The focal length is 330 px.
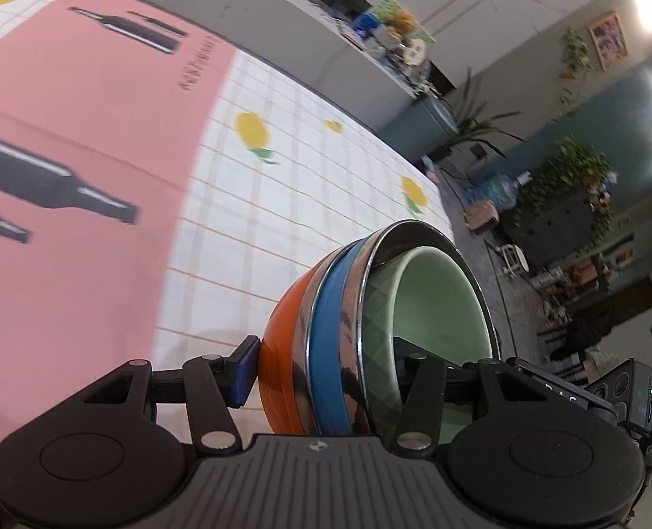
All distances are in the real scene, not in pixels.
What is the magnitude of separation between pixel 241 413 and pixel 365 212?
1.042 ft

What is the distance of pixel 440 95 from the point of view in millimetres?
1616

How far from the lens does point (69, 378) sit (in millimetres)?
147

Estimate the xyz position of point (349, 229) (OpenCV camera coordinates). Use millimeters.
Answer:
(29, -43, 407)

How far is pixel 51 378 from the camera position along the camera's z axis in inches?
5.45

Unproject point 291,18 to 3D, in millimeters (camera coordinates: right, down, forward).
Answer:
(-136, -1025, 1111)

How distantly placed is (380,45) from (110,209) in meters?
1.586

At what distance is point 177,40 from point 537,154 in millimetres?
2593

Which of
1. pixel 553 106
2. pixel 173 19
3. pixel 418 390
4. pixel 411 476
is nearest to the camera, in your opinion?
pixel 411 476

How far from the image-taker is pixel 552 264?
10.453 feet

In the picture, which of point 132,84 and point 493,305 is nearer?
point 132,84

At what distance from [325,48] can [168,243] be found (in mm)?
1389

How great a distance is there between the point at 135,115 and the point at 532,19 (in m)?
2.052

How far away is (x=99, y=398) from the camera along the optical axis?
0.230ft

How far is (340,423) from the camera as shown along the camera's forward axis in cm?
9.4

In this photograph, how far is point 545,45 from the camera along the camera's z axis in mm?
1334

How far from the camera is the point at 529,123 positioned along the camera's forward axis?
1.863 metres

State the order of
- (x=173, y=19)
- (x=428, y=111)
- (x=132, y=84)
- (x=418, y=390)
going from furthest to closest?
(x=428, y=111)
(x=173, y=19)
(x=132, y=84)
(x=418, y=390)

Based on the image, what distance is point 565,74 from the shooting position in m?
1.480

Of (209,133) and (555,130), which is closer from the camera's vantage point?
(209,133)

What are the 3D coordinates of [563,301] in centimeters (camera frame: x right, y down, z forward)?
(327.7, 50.5, 373.7)

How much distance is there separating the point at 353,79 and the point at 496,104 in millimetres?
1042
